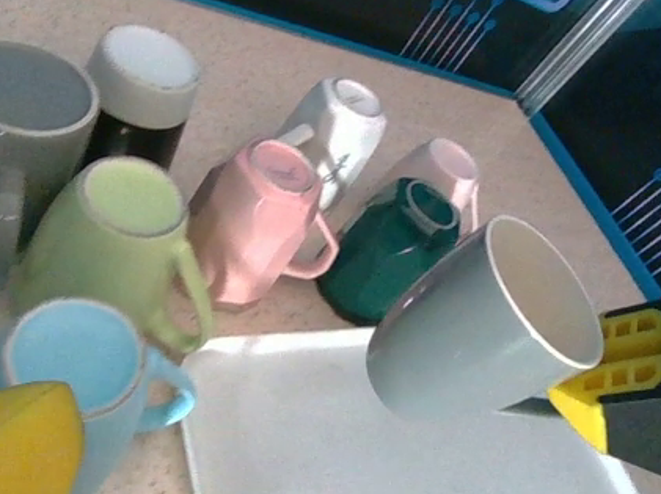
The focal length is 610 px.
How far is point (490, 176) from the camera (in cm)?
78.7
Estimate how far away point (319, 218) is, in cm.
43.0
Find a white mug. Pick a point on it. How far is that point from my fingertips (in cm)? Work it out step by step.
Where the fingertips would meet: at (381, 419), depth ≈ 9.3 cm
White mug: at (336, 124), depth ≈ 48.5 cm
Ahead = object depth − fingertip depth = 48.5 − 9.3 = 39.2 cm
Right of the fingertips ≈ -3.0 cm
Down from the fingertips ≈ -9.0 cm
Total distance = √(ahead² + right² + down²) = √(39.2² + (-3.0)² + (-9.0)²) = 40.3 cm
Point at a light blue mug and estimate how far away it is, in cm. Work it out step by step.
Location: (76, 341)
Edges: (12, 326), (125, 449)
Apparent size = √((125 − 12)² + (449 − 326)²) = 167 px
Real size ≈ 7.4 cm
Depth = focal length × real size / apparent size = 610 × 7.4 / 167 = 27.0 cm
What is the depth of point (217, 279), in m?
0.409
